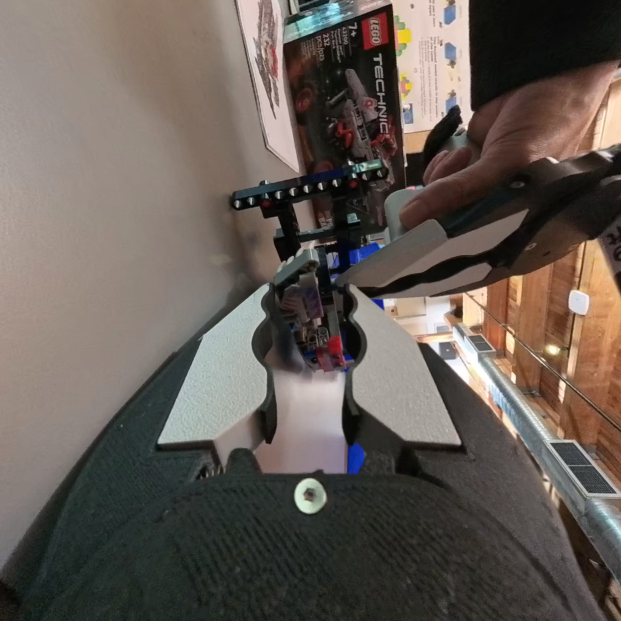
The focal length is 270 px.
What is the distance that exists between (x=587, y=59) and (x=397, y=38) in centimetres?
45.9

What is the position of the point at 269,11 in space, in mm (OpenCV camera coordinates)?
(-40, -297, 264)

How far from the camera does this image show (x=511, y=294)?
4886 millimetres

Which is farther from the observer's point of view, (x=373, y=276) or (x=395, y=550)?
(x=373, y=276)

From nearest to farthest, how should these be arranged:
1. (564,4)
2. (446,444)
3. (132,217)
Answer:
1. (446,444)
2. (132,217)
3. (564,4)

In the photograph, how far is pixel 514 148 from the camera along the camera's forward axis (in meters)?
0.137

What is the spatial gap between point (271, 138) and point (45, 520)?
275mm

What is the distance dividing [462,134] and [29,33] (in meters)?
0.228

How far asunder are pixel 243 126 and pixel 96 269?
0.533 feet

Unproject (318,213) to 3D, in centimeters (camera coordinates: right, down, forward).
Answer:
(1.3, -15.6, 42.4)

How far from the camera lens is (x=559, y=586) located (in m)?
0.043

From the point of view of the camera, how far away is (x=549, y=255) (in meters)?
0.174

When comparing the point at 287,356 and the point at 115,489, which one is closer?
the point at 115,489

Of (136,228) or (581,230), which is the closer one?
(136,228)

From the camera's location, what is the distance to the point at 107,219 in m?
0.076

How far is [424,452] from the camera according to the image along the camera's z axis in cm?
6.1

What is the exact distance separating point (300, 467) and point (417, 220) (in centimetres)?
19.5

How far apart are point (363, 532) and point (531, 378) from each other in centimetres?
621.1

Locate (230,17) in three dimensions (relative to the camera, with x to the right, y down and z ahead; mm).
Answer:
(-56, -207, 188)

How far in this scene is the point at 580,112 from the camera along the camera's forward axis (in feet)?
0.448

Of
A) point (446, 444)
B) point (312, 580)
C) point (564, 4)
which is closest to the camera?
point (312, 580)

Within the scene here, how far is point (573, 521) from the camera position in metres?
3.611

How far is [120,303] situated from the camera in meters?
0.077
